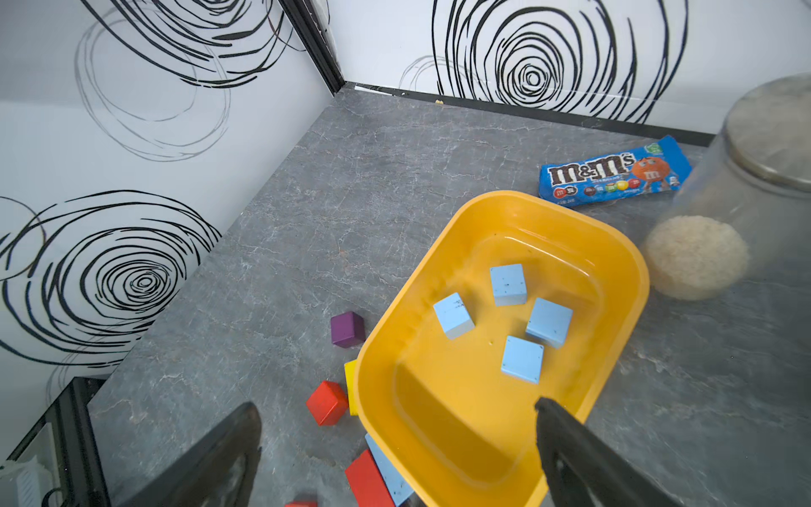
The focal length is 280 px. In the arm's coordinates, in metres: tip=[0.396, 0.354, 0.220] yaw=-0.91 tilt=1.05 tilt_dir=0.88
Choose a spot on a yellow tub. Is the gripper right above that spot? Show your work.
Yellow tub: pixel (446, 414)
Spot straight below the gripper: (474, 428)
Error right in the picture ≈ -0.025 m
Error up in the picture ≈ 0.010 m
Picture right, in the arm's axes = (cos(yaw), sin(yaw)) = (cos(-0.91), sin(-0.91)) = (0.614, -0.790)
Picture up, in the arm's axes = (-sin(yaw), cos(yaw)) = (0.790, 0.614)
Move = error right · picture right + error up · picture up = -0.025 · (0.614, -0.790) + 0.010 · (0.790, 0.614) = (-0.007, 0.026) m
Goal = tip + move = (0.396, 0.354) + (-0.007, 0.026) = (0.389, 0.380) m
Length of the move = √((-0.007)² + 0.026²) = 0.027 m
Lined up (within 0.02 m)? 0.027 ≥ 0.02, so no
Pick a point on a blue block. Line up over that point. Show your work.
Blue block: pixel (522, 360)
Spot straight below the gripper: (474, 428)
Error right in the picture ≈ 0.050 m
Error up in the picture ≈ 0.046 m
Picture right, in the arm's axes = (cos(yaw), sin(yaw)) = (cos(-0.91), sin(-0.91)) = (0.614, -0.790)
Picture up, in the arm's axes = (-sin(yaw), cos(yaw)) = (0.790, 0.614)
Move = error right · picture right + error up · picture up = 0.050 · (0.614, -0.790) + 0.046 · (0.790, 0.614) = (0.067, -0.011) m
Goal = tip + move = (0.396, 0.354) + (0.067, -0.011) = (0.463, 0.343) m
Length of the move = √(0.067² + (-0.011)²) = 0.068 m
Lined up before the move (within 0.02 m)? 0.068 ≥ 0.02, so no
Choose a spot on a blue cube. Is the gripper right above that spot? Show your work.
Blue cube: pixel (505, 275)
Spot straight below the gripper: (474, 428)
Error right in the picture ≈ 0.049 m
Error up in the picture ≈ 0.120 m
Picture right, in the arm's axes = (cos(yaw), sin(yaw)) = (cos(-0.91), sin(-0.91)) = (0.614, -0.790)
Picture up, in the arm's axes = (-sin(yaw), cos(yaw)) = (0.790, 0.614)
Move = error right · picture right + error up · picture up = 0.049 · (0.614, -0.790) + 0.120 · (0.790, 0.614) = (0.125, 0.035) m
Goal = tip + move = (0.396, 0.354) + (0.125, 0.035) = (0.521, 0.389) m
Length of the move = √(0.125² + 0.035²) = 0.130 m
Lined up (within 0.02 m)? 0.130 ≥ 0.02, so no
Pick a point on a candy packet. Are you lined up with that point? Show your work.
Candy packet: pixel (649, 170)
Spot straight below the gripper: (474, 428)
Error right in the picture ≈ 0.207 m
Error up in the picture ≈ 0.215 m
Picture right, in the arm's axes = (cos(yaw), sin(yaw)) = (cos(-0.91), sin(-0.91)) = (0.614, -0.790)
Picture up, in the arm's axes = (-sin(yaw), cos(yaw)) = (0.790, 0.614)
Move = error right · picture right + error up · picture up = 0.207 · (0.614, -0.790) + 0.215 · (0.790, 0.614) = (0.297, -0.032) m
Goal = tip + move = (0.396, 0.354) + (0.297, -0.032) = (0.693, 0.322) m
Length of the move = √(0.297² + (-0.032)²) = 0.299 m
Lined up (within 0.02 m)? 0.299 ≥ 0.02, so no
